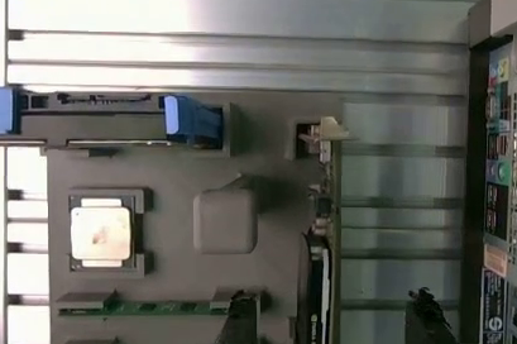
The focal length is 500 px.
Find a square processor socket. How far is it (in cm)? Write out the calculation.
Pixel: (99, 225)
Opposite edges: (101, 204), (101, 267)
Size in the image = 267 - 204 = 63 px
Physical size ≈ 4.6 cm
Distance from the camera = focal length · physical size / size in the image = 500 · 4.6 / 63 = 36.5 cm
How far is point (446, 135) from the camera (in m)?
0.38
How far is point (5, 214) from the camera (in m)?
0.37
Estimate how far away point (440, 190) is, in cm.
38.3
